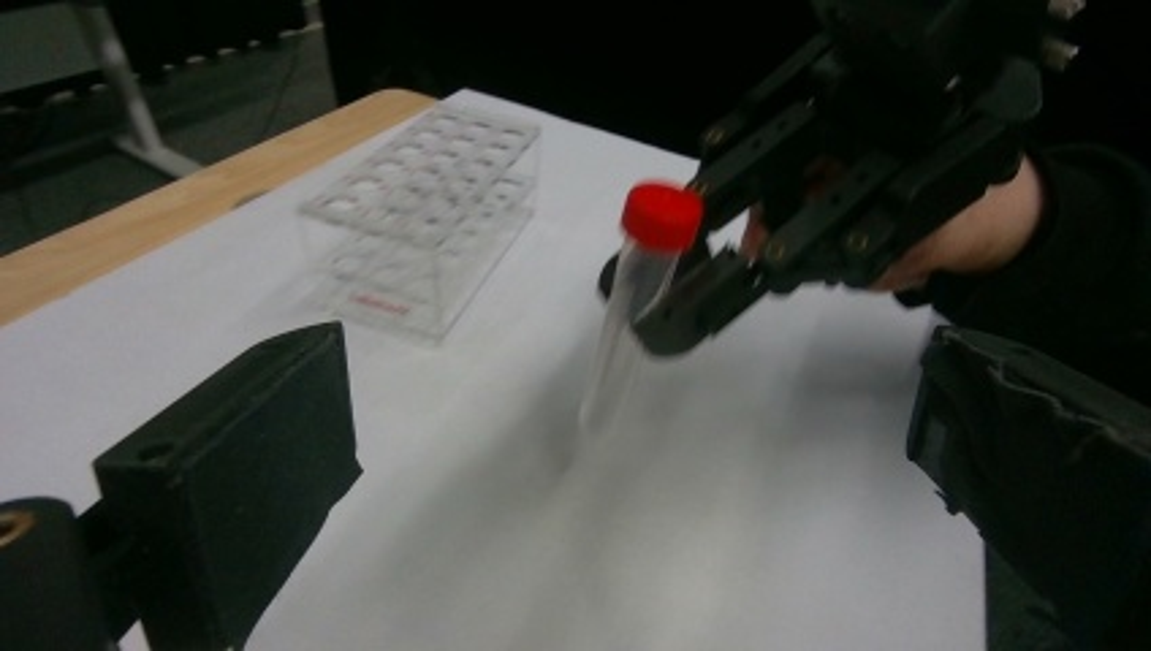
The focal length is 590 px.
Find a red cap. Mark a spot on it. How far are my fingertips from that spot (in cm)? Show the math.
Where the fingertips would meet: at (625, 365), depth ≈ 11.4 cm
Red cap: at (666, 207), depth ≈ 15.6 cm
Ahead = object depth - fingertip depth = 15.6 - 11.4 = 4.2 cm
Right of the fingertips ≈ 1.4 cm
Down from the fingertips ≈ -3.9 cm
Total distance = √(ahead² + right² + down²) = √(4.2² + 1.4² + (-3.9)²) = 5.9 cm
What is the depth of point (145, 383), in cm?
30.4
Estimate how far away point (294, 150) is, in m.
0.53
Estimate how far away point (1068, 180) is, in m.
0.22
